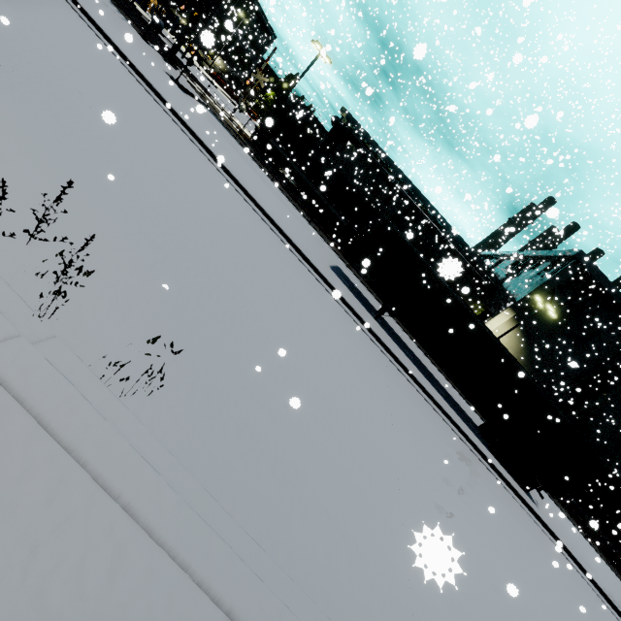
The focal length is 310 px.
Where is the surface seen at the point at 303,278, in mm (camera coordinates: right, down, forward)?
(-271, -1175, 11570)

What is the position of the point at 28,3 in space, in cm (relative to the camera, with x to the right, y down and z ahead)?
(-821, -895, 905)

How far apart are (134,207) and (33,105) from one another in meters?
2.42

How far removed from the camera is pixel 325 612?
325cm

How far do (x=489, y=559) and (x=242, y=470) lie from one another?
291 inches

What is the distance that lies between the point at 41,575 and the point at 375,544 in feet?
13.9

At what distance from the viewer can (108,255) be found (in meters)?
4.40

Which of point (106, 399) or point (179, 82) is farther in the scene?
point (179, 82)

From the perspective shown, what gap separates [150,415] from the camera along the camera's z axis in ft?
10.7

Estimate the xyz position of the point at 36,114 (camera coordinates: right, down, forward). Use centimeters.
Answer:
(-482, -346, 546)

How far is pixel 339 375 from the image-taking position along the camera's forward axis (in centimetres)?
793

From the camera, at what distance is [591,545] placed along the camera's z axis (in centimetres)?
2097

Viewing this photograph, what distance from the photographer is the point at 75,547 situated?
1965mm

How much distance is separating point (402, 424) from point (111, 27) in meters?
21.4

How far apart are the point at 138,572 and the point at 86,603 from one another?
12.2 inches

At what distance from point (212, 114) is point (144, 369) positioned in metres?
25.0

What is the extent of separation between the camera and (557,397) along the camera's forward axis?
31.9m

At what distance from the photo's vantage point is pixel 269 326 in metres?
6.77

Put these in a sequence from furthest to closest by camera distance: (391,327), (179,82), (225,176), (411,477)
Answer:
(179,82) → (391,327) → (225,176) → (411,477)

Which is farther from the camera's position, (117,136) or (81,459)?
(117,136)

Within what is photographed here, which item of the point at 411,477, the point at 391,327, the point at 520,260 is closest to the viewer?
the point at 411,477

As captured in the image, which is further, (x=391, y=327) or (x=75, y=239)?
(x=391, y=327)

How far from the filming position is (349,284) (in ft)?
55.8
